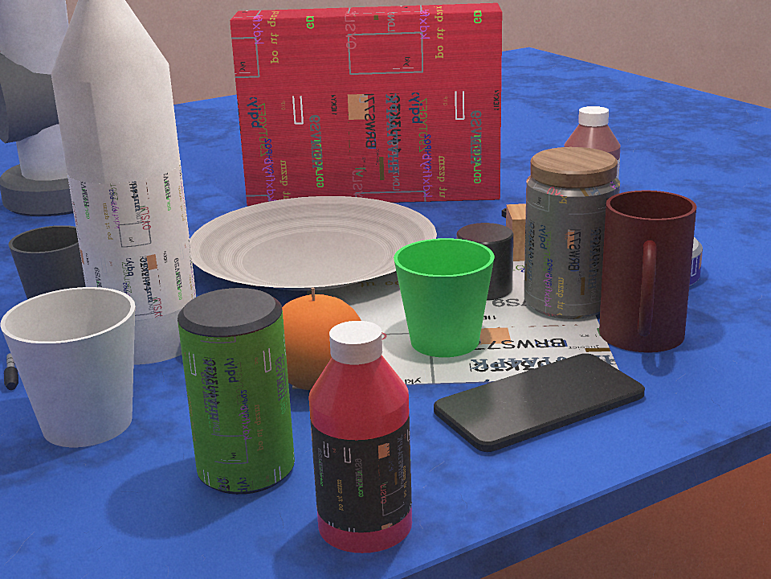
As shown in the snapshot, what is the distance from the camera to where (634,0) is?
305.4 cm

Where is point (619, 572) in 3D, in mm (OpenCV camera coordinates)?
(371, 447, 1672)

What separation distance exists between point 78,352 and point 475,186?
1.947ft

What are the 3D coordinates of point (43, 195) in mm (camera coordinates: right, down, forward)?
(-384, -105, 1185)

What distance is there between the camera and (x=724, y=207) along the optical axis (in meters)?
1.152

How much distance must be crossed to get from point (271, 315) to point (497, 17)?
1.905ft

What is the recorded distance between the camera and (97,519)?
67.2 centimetres

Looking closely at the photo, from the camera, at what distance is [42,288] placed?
90.6 centimetres

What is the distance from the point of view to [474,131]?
1.165m

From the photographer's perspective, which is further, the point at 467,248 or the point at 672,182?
the point at 672,182

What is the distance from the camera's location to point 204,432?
0.674m

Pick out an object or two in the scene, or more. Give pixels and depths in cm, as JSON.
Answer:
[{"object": "cup", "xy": [444, 298], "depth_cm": 82.1}]

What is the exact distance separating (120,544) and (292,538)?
106mm

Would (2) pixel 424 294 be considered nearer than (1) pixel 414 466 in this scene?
No

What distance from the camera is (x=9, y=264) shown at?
107.1cm

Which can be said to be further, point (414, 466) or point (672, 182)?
point (672, 182)

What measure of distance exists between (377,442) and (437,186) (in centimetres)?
62.7

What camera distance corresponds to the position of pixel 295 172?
1.188m
